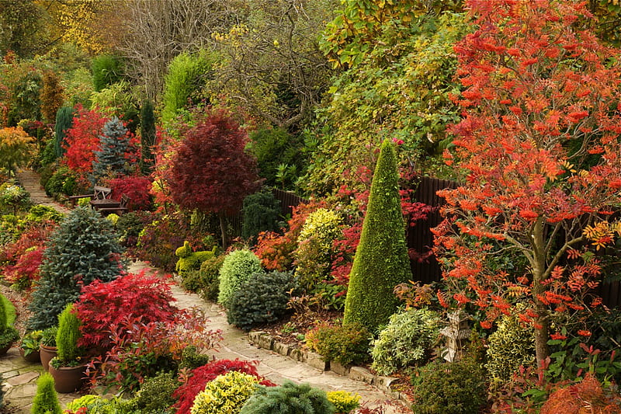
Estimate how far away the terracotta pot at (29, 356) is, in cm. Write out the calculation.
Edge pixels: (20, 355), (40, 357)
Physical span: about 27.1 cm
Apparent span = sqrt((40 - 20)^2 + (357 - 355)^2) = 20 px
Focal length: about 590 px
Distance from the camera = focal length * physical span / apparent span = 590 * 27.1 / 20 = 799.5 cm
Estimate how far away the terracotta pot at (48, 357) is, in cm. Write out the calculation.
Edge pixels: (47, 346), (47, 371)
Physical span: about 31.4 cm
Apparent span = 371 - 346 = 25 px
Distance from the camera = focal length * physical span / apparent span = 590 * 31.4 / 25 = 741.0 cm
